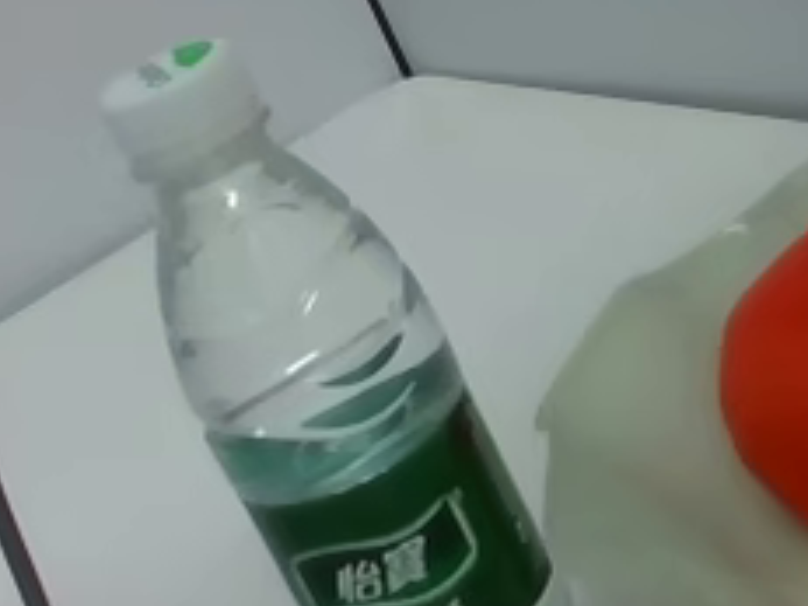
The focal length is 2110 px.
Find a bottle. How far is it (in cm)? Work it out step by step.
Position in the image: (316, 373)
Edges: (216, 457), (445, 342)
Apparent size = √((445 − 216)² + (457 − 342)²) = 256 px
Physical size ≈ 5.8 cm
Distance = focal length × physical size ÷ apparent size = 2110 × 5.8 ÷ 256 = 47.8 cm
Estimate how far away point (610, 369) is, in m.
0.54
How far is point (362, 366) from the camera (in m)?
0.47
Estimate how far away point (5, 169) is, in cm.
94.5
